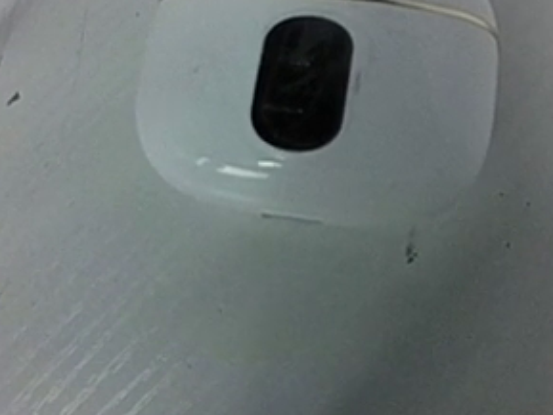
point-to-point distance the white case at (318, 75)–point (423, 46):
1.5 centimetres
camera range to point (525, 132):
10.5 centimetres
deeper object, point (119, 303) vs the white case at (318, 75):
Point (119, 303)
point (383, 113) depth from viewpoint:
8.7 centimetres
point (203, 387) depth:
10.5 centimetres
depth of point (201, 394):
10.5 centimetres
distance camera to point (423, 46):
8.8 centimetres
